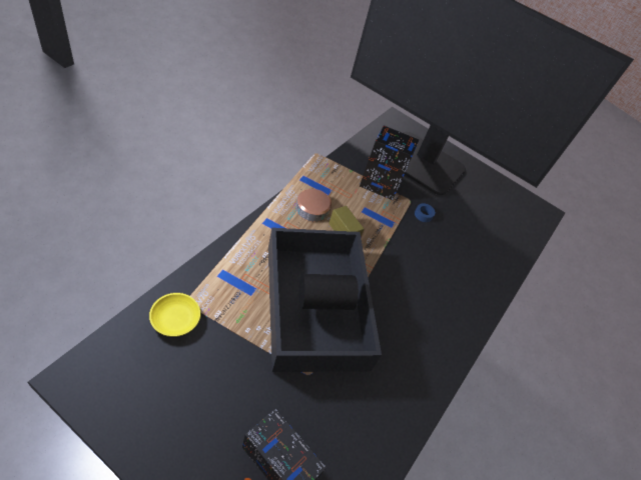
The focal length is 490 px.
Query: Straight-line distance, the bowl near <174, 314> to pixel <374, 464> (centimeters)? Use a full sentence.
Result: distance from the bowl near <174, 314> to pixel <374, 464> is roughly 47cm
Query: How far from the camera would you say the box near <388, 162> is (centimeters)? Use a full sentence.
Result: The distance between the lens and the box near <388, 162> is 122cm.
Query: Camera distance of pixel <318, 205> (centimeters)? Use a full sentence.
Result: The range from the camera to pixel <318, 205> is 120cm.
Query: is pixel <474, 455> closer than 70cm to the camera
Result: no
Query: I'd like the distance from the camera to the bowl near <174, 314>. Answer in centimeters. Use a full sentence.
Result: Measured from the camera, the bowl near <174, 314> is 98cm away.
